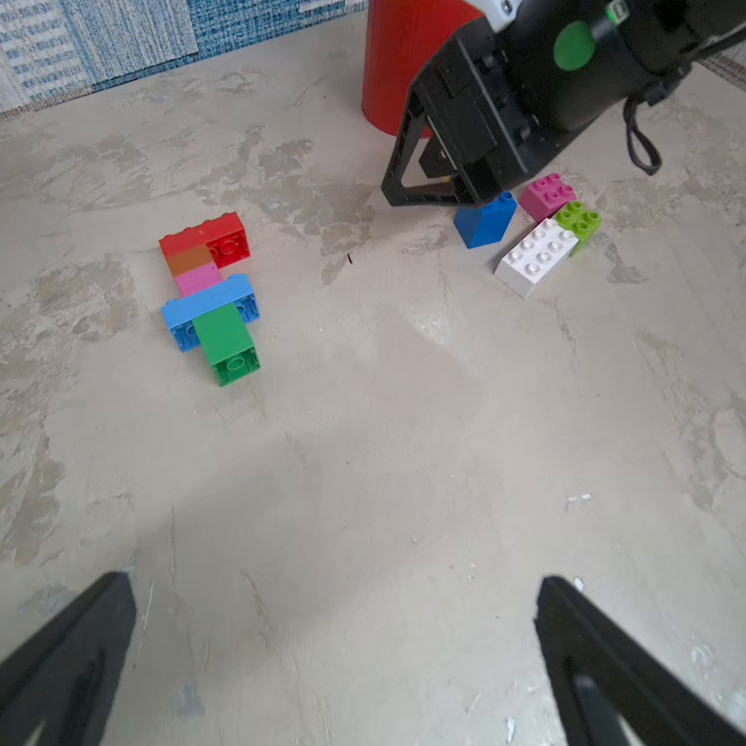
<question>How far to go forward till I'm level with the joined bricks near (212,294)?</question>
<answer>22.2 cm</answer>
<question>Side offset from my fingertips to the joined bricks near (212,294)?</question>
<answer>left by 9.0 cm</answer>
